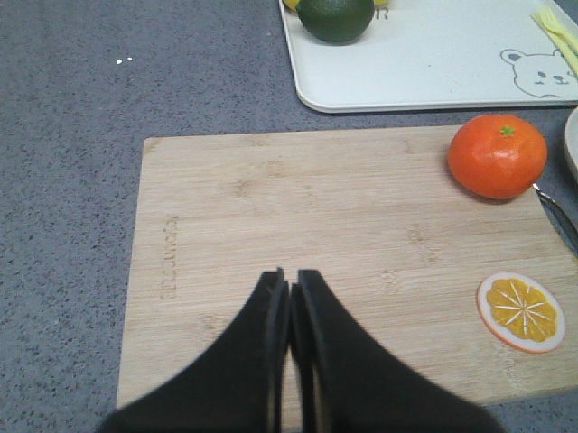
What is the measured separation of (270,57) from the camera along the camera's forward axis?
495 millimetres

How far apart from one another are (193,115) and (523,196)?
304 mm

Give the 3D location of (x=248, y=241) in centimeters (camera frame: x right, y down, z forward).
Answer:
(-3.0, 3.3, 32.8)

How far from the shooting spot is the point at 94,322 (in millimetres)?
298

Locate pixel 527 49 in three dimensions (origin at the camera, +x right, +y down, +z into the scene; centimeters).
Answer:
(28.6, -17.7, 53.7)

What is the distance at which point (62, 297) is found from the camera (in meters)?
0.307

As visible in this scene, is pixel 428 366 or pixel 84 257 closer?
pixel 428 366

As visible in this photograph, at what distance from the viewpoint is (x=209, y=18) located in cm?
53.5

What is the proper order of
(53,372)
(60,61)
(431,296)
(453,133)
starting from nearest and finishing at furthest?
(53,372) < (431,296) < (453,133) < (60,61)

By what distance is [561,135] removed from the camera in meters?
0.448

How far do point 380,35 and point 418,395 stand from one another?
52.9 cm

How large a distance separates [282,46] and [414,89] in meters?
0.157

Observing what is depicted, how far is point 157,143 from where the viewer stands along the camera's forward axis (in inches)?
14.95

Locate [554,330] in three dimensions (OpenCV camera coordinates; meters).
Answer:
(0.178, 0.090, 0.300)

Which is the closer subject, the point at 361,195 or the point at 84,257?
the point at 84,257

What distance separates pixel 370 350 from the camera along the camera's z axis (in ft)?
0.252

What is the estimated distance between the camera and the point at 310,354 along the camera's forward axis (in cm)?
8.6

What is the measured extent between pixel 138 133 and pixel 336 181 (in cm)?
18.8

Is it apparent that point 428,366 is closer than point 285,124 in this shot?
Yes

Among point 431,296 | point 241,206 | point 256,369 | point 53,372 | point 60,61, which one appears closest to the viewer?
point 256,369

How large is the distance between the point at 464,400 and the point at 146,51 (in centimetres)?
49.8

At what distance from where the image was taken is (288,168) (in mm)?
375

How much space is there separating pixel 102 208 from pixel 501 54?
469mm
